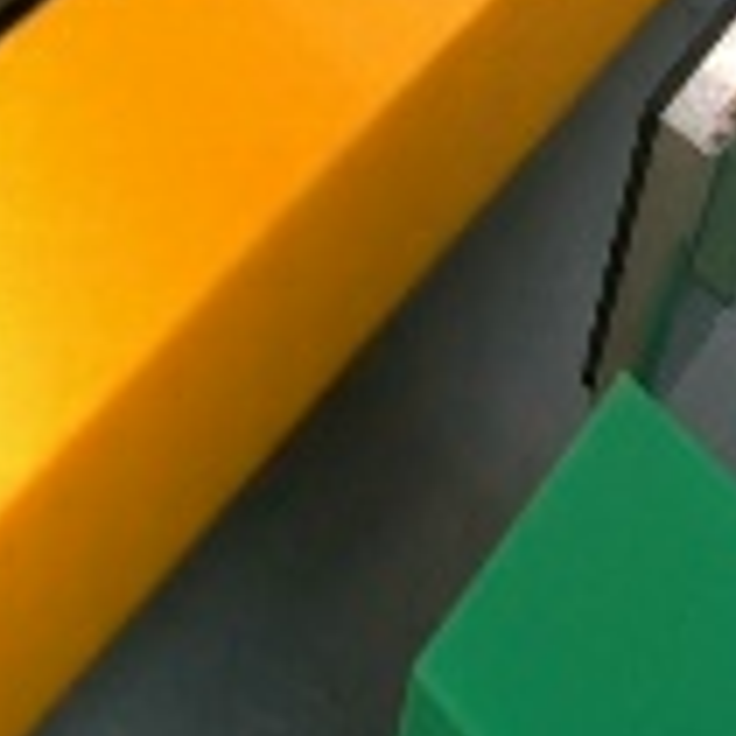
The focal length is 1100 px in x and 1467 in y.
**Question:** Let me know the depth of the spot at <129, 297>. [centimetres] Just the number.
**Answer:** 11.2

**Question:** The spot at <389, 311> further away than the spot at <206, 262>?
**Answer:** yep

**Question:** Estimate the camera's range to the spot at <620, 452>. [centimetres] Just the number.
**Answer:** 9.7

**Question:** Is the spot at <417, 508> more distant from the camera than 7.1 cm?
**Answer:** yep

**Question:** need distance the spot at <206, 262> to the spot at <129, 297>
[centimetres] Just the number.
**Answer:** 0.8

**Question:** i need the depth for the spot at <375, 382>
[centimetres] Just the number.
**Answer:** 15.3

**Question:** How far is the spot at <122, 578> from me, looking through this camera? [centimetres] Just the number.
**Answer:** 12.8

